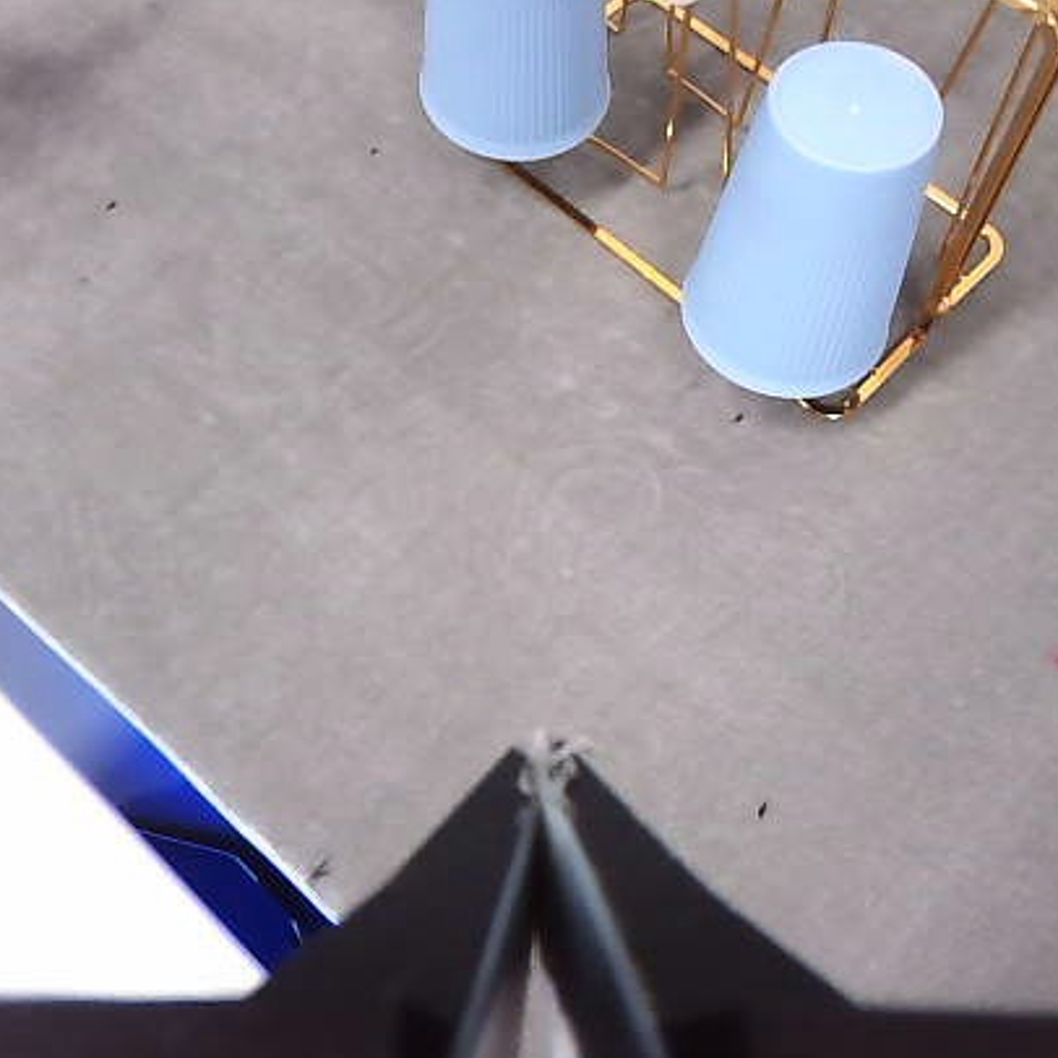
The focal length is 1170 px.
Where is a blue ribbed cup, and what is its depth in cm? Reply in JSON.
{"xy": [796, 280], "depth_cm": 40.5}
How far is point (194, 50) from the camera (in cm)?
57.0
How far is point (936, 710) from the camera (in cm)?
44.8
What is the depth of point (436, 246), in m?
0.528
